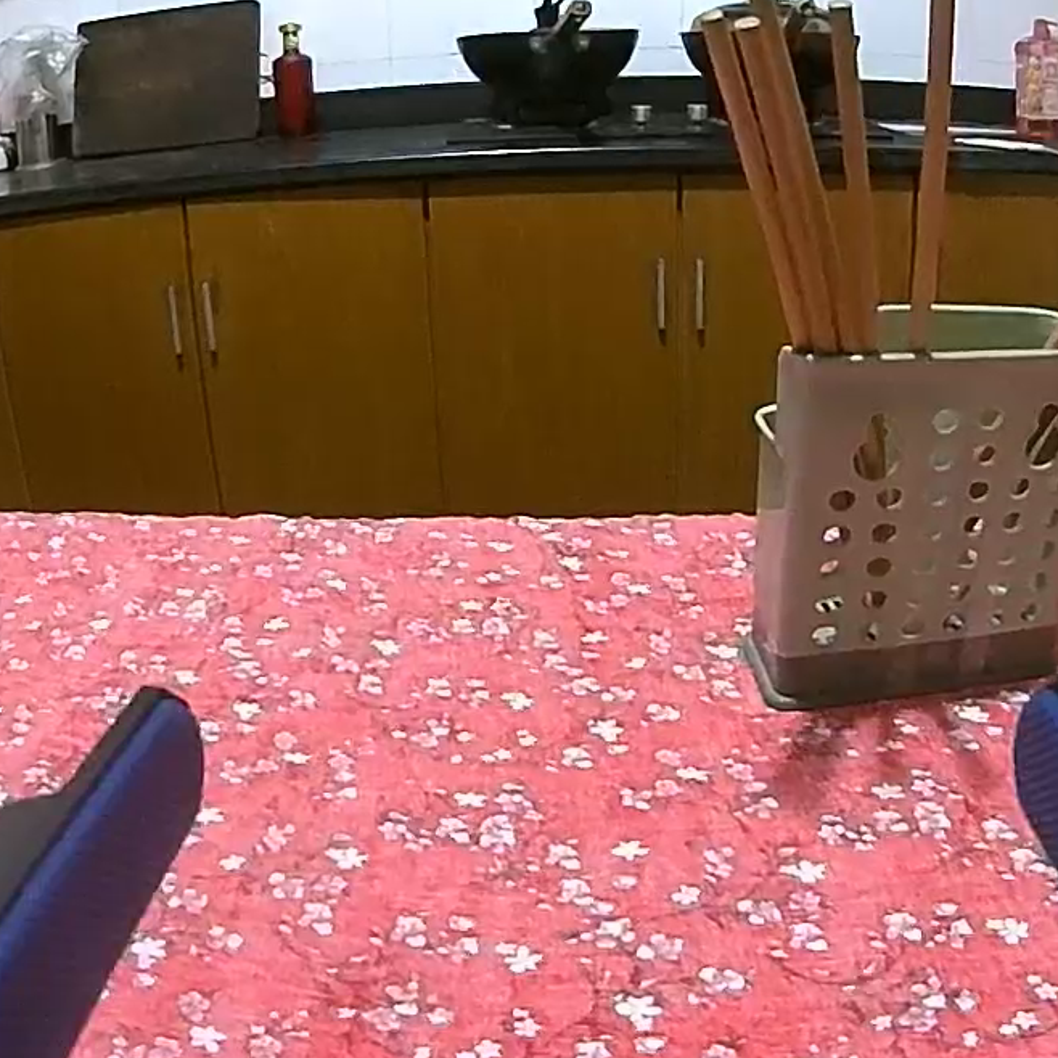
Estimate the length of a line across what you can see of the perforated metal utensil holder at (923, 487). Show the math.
Real span ≈ 15.6 cm
Opposite edges: (927, 692), (941, 308)
Apparent span = √((941 - 927)² + (692 - 308)²) = 384 px
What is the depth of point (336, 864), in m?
0.29
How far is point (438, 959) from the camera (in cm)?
25.2
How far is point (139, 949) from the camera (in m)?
0.24
